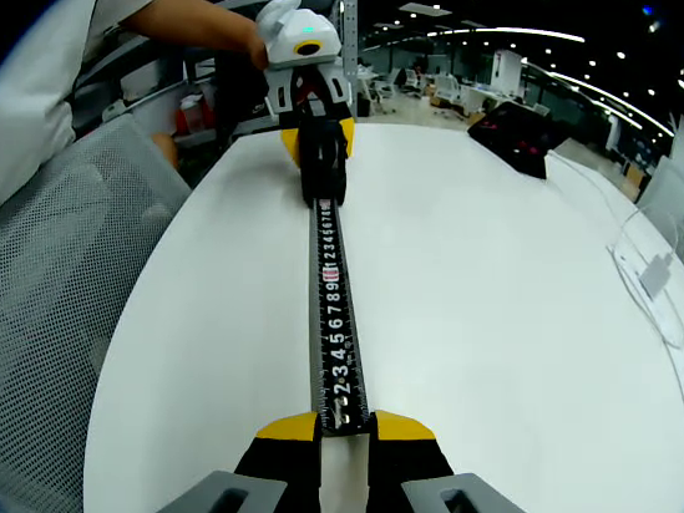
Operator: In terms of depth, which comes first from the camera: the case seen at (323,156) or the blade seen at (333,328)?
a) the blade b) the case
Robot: a)
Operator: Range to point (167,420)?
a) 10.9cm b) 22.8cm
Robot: a)
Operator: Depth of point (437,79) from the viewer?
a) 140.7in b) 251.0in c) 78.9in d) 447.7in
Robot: a)
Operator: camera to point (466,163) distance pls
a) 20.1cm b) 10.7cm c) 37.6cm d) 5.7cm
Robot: c)
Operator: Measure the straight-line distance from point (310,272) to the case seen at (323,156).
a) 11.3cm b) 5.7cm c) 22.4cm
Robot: a)
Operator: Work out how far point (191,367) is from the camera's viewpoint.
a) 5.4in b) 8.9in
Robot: a)
